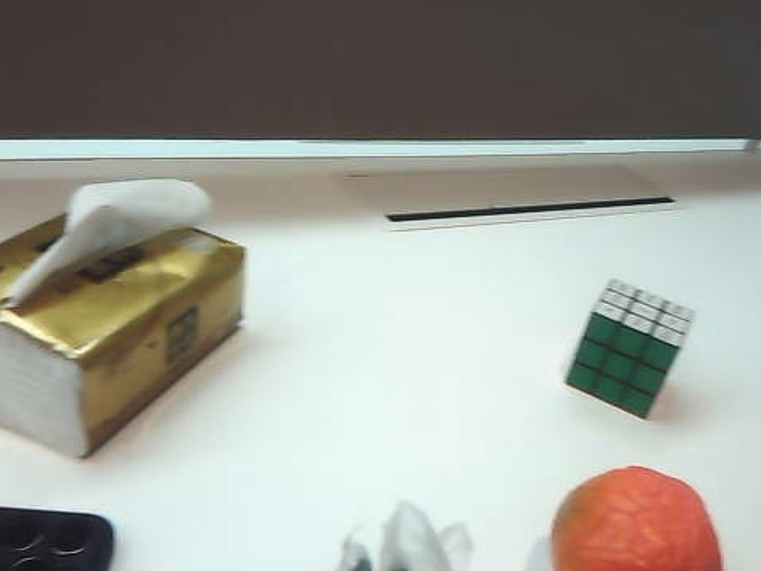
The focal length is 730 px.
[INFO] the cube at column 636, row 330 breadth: 5.4 centimetres
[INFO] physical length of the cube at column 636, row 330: 7.7 centimetres
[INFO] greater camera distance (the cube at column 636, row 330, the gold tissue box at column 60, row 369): The cube
